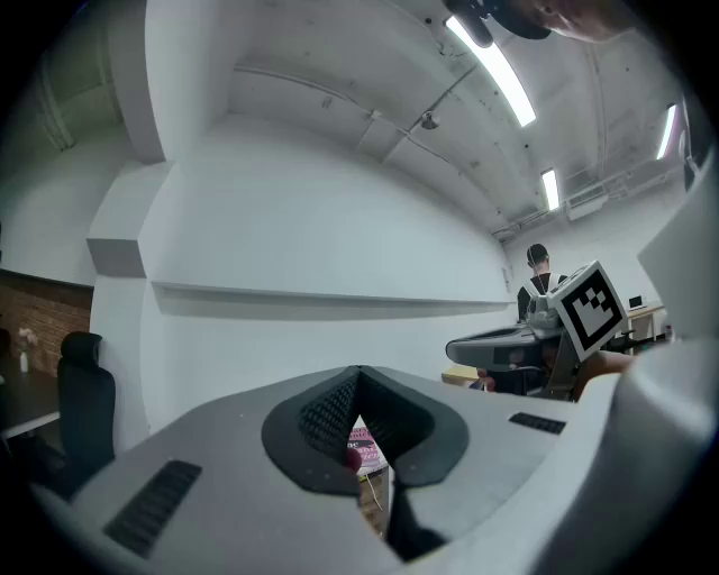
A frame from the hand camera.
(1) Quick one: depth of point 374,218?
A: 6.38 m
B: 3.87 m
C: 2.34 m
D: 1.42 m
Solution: D: 1.42 m
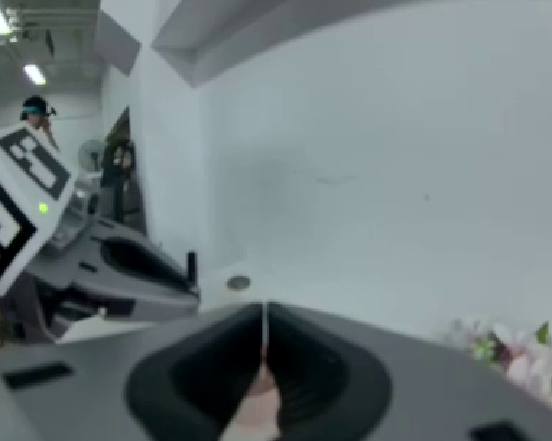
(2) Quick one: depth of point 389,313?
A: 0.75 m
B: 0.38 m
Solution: B: 0.38 m
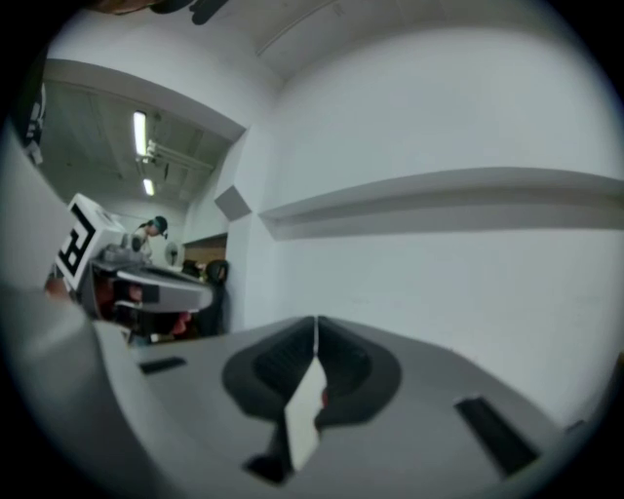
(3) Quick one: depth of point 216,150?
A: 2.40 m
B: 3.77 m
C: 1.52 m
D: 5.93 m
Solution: A: 2.40 m
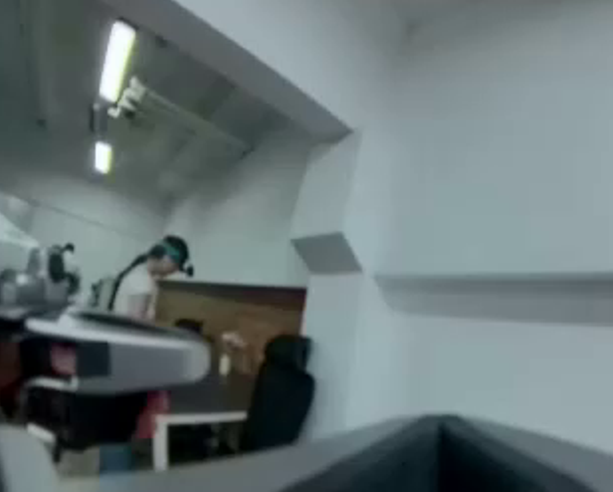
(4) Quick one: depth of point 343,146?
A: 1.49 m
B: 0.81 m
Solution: A: 1.49 m
